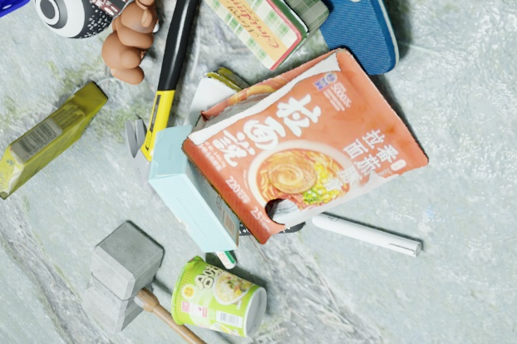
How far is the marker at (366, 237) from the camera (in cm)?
88.5
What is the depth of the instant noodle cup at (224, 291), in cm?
106.2
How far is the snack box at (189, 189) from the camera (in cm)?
94.2
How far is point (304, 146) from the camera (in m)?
0.806
